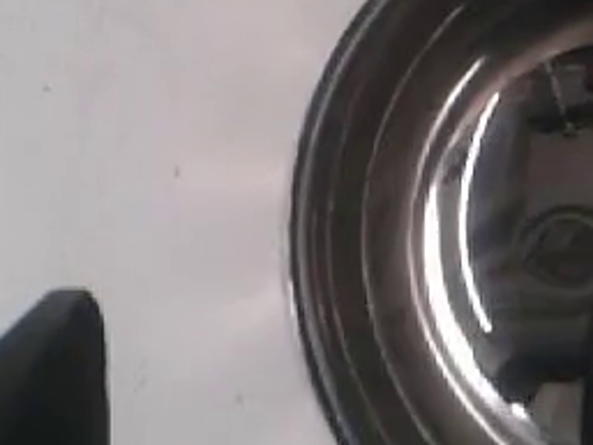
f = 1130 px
The distance between the camera and point (520,397) comes out to 180 mm.
The distance between the camera and point (326,314) comes out to 171 mm.
Point (538,238) appears at a camera distance of 182 mm.
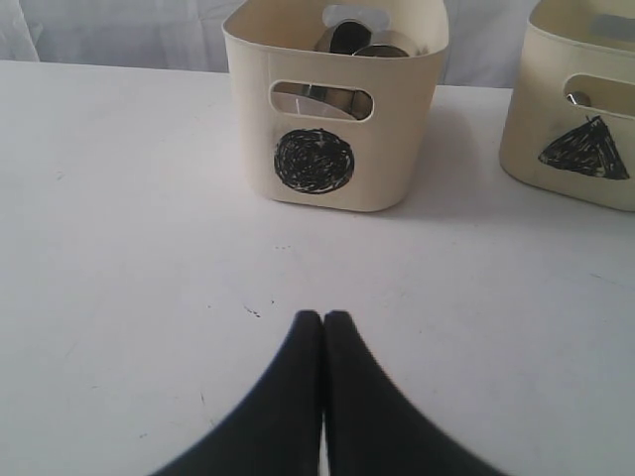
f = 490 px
The distance between the camera and point (284,239) comes out to 402 mm.
The distance between the camera and point (119,318) comes out to 325 mm.
Point (563,111) appears at a camera distance of 410 mm.
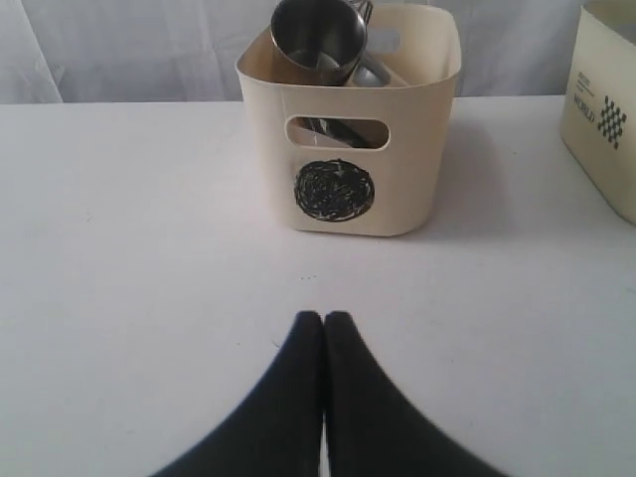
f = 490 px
The distance between the camera and point (527,244) comes out to 419 mm.
The distance between the camera and point (603,270) comes out to 389 mm.
Point (538,132) appears at a camera distance of 594 mm.
